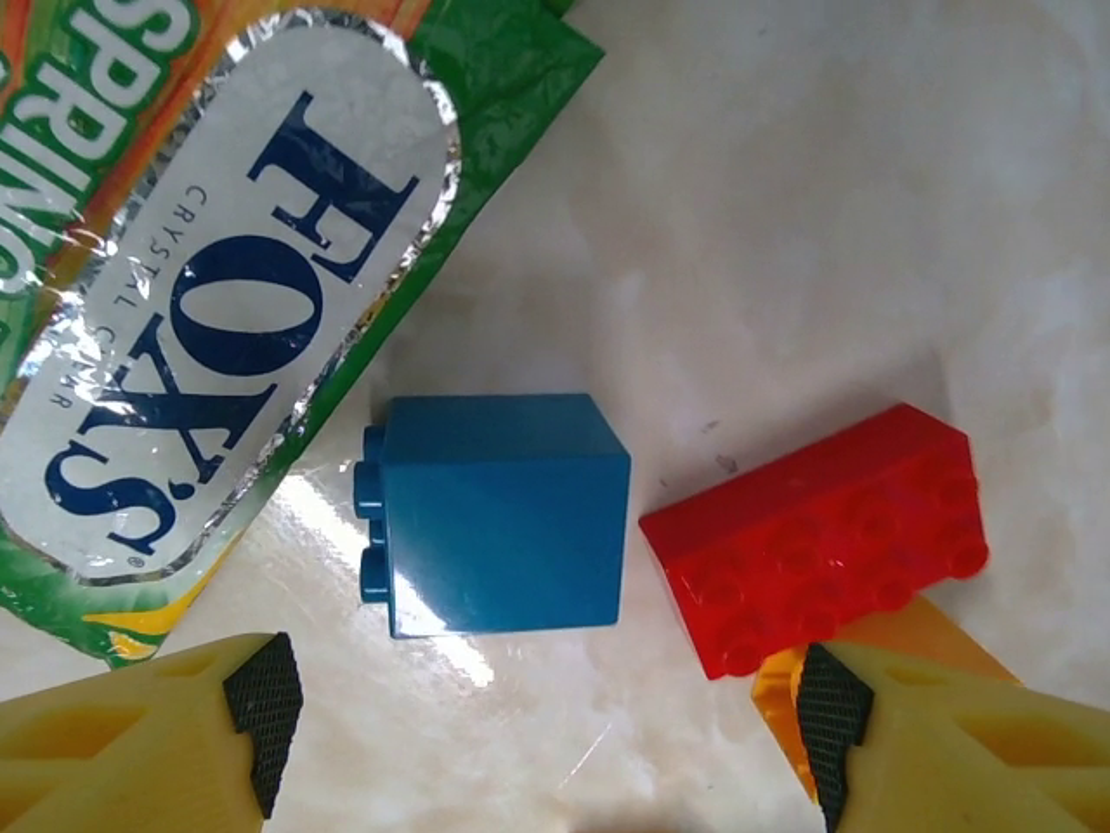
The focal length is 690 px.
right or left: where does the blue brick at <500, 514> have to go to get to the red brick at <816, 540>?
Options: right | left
right
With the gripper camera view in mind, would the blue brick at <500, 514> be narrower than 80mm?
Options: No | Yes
Yes
